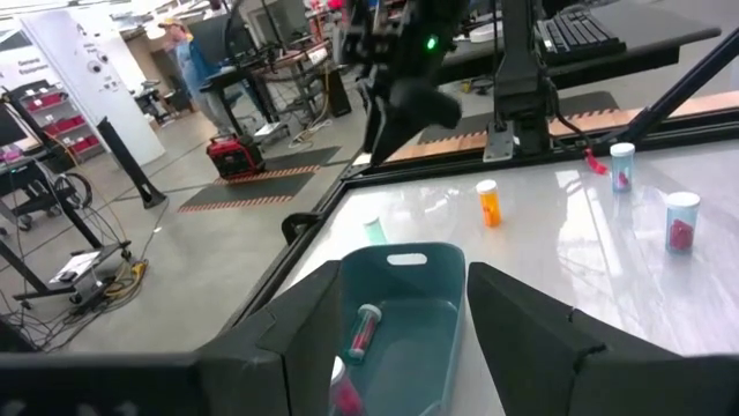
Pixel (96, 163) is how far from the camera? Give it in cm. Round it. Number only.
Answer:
508
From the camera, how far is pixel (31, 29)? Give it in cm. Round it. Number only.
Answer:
364
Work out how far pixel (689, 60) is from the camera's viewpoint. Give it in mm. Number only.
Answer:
788
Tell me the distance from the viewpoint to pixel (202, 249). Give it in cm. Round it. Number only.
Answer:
272
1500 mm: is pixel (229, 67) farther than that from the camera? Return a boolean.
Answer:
true
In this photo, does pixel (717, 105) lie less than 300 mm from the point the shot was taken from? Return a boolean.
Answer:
false
